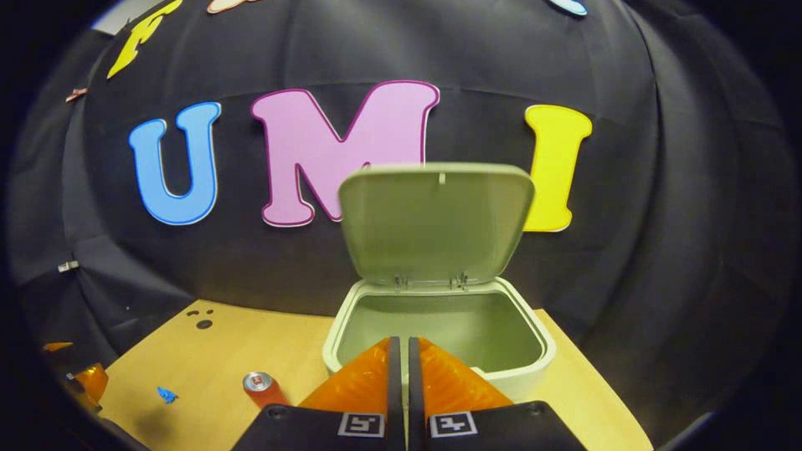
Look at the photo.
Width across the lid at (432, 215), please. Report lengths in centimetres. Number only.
17.5

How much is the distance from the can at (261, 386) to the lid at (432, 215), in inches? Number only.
15.1

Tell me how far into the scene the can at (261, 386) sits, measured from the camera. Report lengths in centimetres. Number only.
30.5

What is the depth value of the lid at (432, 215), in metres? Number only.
0.241

